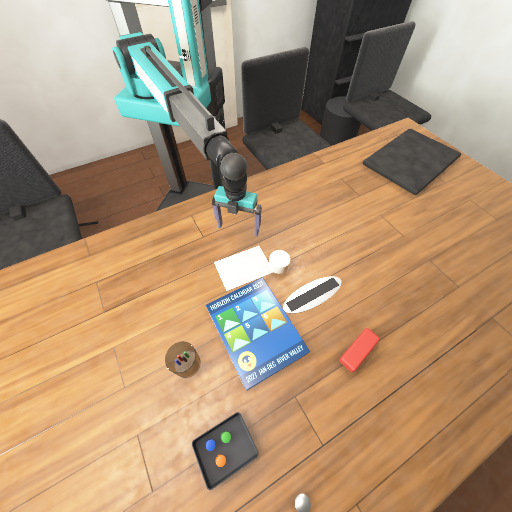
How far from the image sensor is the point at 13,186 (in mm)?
1404

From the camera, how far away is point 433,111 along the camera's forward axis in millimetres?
2556

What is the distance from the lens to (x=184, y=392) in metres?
0.818

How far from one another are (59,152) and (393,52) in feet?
9.405

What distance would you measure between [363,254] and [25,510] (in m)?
1.286

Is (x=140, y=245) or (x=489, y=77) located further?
(x=489, y=77)

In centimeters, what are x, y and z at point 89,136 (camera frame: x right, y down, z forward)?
(-148.9, -106.9, 238.3)

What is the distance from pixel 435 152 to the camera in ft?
4.698

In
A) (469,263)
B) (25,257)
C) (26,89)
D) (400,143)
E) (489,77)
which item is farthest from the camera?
(489,77)

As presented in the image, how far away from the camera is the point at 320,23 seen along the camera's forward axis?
2.376 meters

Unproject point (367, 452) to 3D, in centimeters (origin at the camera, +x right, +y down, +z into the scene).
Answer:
(31.0, 54.6, 74.0)

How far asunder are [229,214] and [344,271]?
21.97 inches

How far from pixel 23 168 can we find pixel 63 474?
4.589 feet

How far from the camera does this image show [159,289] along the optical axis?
3.307ft

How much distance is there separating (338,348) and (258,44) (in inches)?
111.71

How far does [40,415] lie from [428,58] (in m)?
3.543

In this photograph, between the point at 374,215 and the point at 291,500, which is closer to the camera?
the point at 291,500

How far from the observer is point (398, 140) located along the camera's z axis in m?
1.489

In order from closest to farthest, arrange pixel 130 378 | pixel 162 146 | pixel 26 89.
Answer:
pixel 130 378, pixel 162 146, pixel 26 89

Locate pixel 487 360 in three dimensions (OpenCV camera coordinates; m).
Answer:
(0.761, 0.343, 0.875)

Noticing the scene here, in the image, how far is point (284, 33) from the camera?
256.4cm

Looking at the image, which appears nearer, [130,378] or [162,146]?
[130,378]

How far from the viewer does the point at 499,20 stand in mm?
1922
